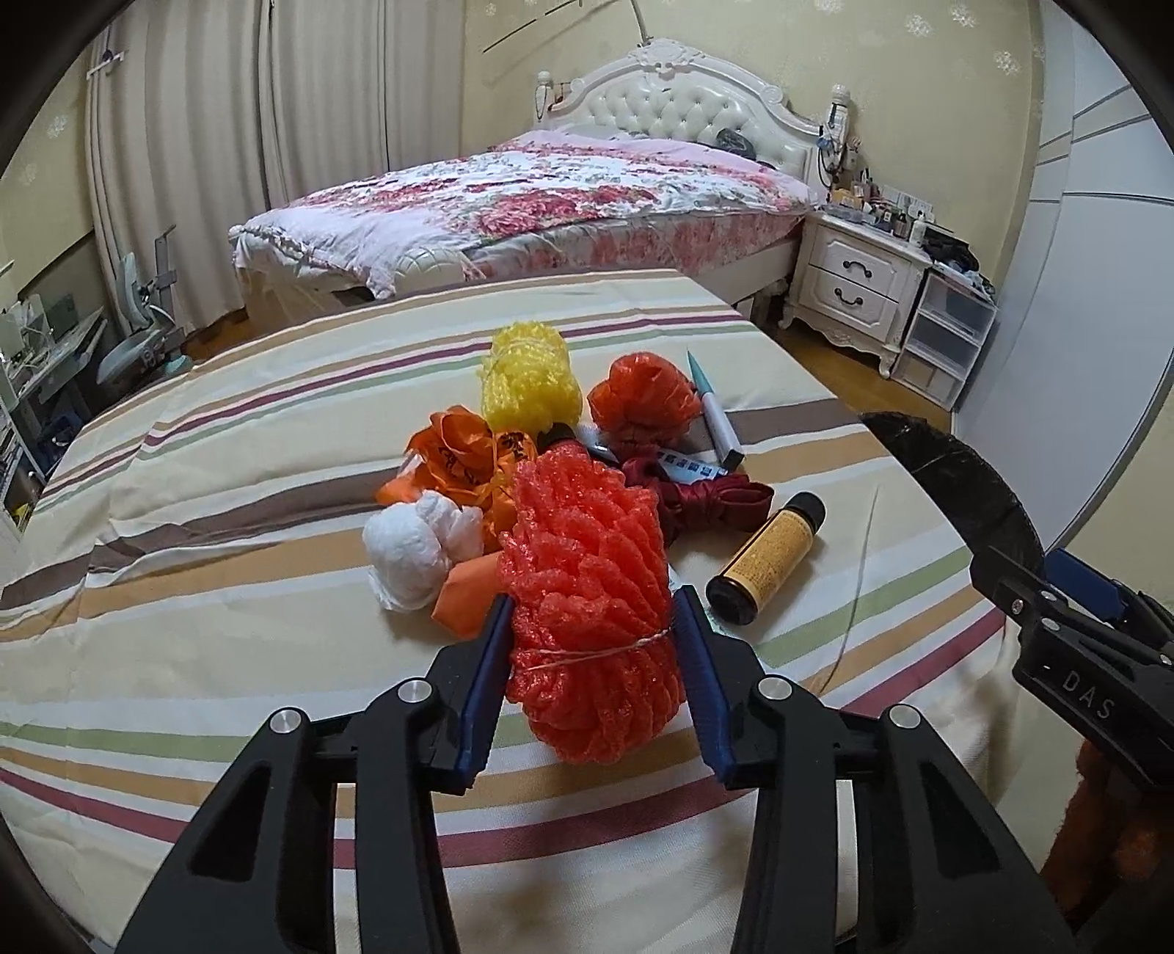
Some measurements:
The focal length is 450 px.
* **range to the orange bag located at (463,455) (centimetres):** 18
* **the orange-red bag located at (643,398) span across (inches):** 2
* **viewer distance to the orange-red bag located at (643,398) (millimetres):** 206
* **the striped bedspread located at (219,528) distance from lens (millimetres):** 189
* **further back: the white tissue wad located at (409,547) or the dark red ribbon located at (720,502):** dark red ribbon
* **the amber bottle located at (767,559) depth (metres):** 0.17
